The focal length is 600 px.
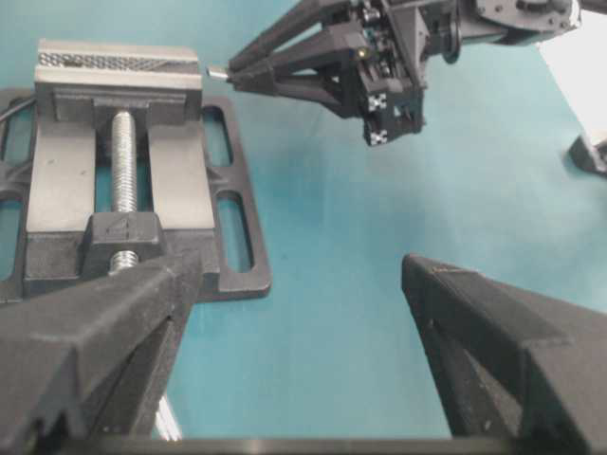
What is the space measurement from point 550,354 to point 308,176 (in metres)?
0.334

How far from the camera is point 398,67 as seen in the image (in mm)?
339

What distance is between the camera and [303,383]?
12.13 inches

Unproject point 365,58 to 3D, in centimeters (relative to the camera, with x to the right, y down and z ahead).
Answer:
(4.0, -9.3, 33.7)

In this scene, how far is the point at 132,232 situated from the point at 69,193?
63 millimetres

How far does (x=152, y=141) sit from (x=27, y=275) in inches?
4.73

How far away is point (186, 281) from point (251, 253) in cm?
20.4

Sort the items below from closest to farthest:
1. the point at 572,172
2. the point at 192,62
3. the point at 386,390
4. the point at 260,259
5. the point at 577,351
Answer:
the point at 577,351 → the point at 386,390 → the point at 260,259 → the point at 192,62 → the point at 572,172

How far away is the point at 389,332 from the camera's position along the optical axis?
0.342m

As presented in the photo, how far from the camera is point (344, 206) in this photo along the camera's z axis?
40.7 cm

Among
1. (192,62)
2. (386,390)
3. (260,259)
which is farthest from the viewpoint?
(192,62)

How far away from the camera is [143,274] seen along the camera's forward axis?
131 millimetres

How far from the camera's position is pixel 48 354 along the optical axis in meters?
0.089

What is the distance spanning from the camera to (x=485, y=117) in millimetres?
522

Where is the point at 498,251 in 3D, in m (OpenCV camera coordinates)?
(0.138, 0.018, 0.407)

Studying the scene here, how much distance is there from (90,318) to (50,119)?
0.300 metres

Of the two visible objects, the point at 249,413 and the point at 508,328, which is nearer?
the point at 508,328

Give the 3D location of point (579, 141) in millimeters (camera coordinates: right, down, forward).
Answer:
(238, -69, 503)

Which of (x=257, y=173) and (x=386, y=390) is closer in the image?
(x=386, y=390)

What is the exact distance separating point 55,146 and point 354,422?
228mm

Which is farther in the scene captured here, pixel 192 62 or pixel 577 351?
pixel 192 62

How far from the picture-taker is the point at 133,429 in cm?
12.1

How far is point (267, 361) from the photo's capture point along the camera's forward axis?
0.313 m
